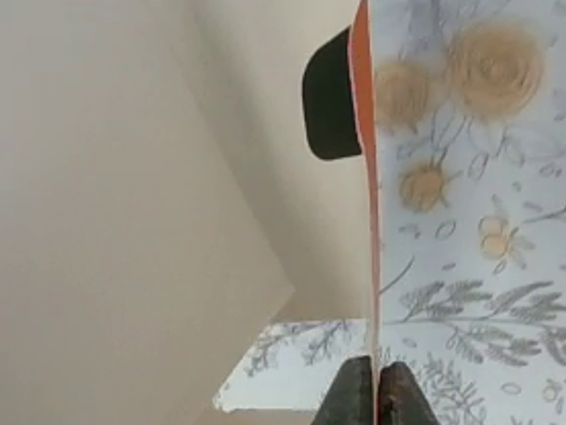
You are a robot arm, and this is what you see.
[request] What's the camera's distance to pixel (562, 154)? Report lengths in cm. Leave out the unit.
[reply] 32.1
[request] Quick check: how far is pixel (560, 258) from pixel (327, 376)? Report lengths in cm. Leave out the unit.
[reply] 11.1
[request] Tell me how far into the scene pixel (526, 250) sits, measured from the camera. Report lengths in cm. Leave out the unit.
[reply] 32.5
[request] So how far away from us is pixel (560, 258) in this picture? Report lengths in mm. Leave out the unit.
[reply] 322
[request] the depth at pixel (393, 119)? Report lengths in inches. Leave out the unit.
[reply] 13.1
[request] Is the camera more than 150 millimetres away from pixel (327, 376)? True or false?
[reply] true
